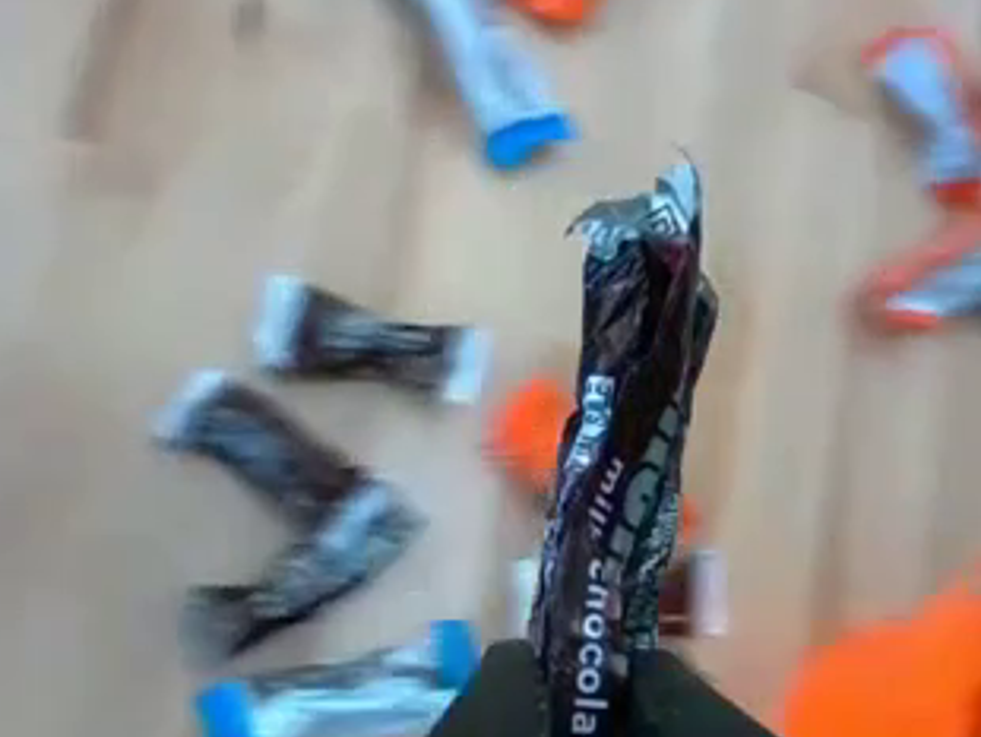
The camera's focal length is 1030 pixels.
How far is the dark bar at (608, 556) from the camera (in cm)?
9.1
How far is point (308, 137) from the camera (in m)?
0.367
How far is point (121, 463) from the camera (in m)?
0.335
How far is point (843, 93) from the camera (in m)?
0.437
